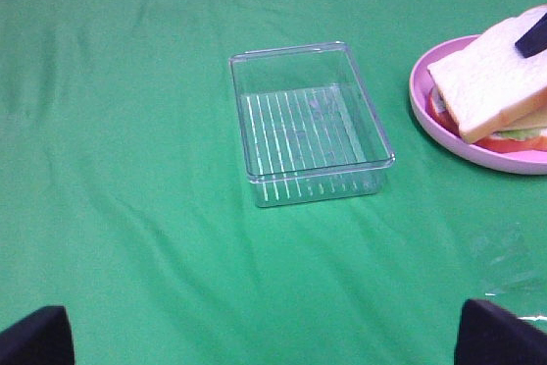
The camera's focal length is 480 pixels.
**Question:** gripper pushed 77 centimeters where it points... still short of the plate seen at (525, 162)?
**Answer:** No

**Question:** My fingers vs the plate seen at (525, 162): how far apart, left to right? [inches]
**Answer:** Approximately 9.6 inches right.

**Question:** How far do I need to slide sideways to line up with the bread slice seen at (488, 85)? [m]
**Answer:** 0.221 meters right.

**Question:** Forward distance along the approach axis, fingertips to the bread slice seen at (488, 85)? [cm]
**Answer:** Roughly 37.4 centimeters.

